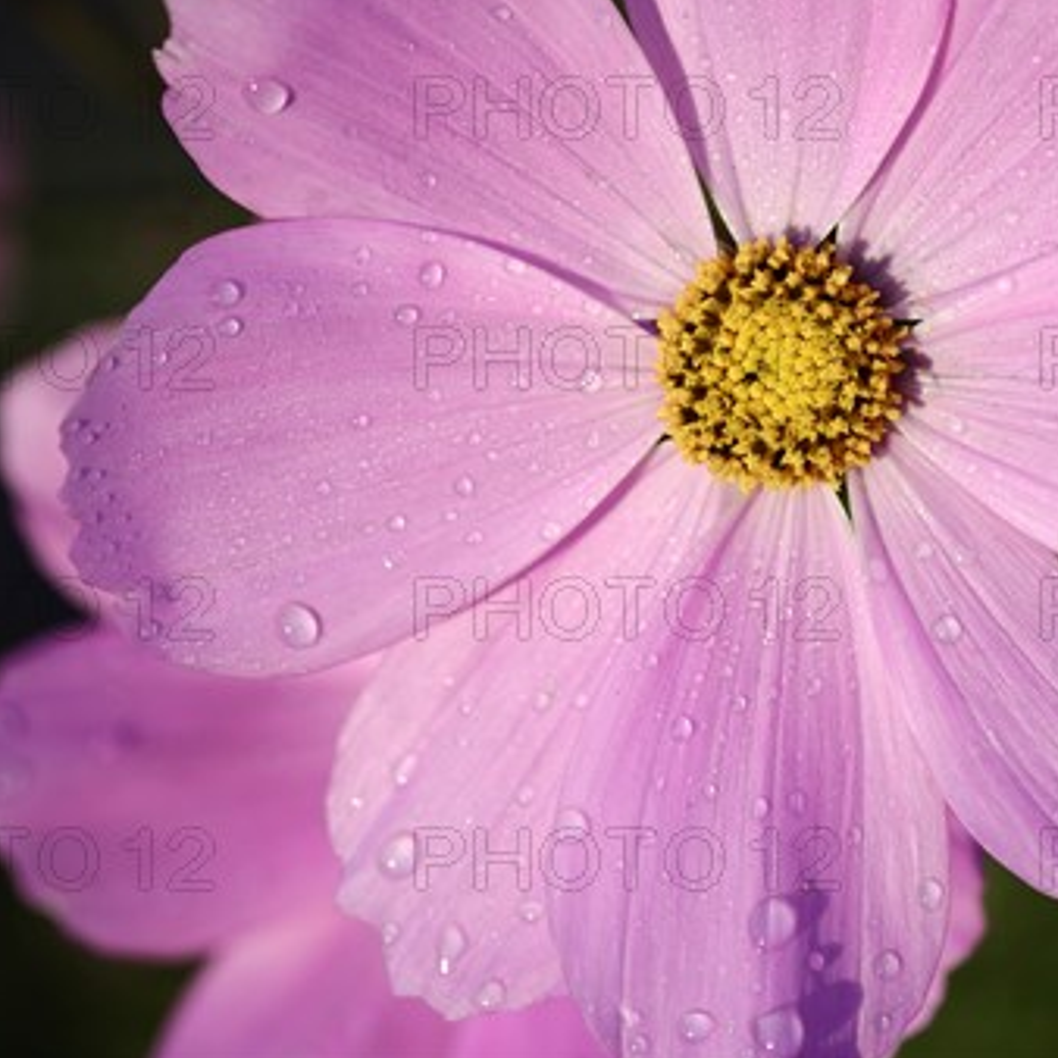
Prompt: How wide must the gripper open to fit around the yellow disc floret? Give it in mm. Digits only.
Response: 14

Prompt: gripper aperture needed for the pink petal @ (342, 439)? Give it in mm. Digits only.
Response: 24

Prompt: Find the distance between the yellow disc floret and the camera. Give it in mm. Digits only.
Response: 169

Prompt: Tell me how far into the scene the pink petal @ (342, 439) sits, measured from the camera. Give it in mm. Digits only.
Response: 167

